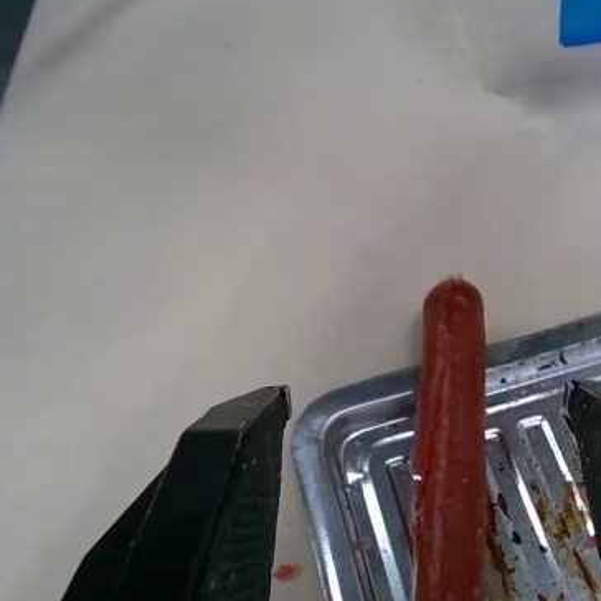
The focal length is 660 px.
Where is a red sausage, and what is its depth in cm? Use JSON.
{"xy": [451, 402], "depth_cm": 15.4}
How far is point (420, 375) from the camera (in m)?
0.16
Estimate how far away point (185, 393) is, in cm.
17.7
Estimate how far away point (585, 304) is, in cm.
18.9
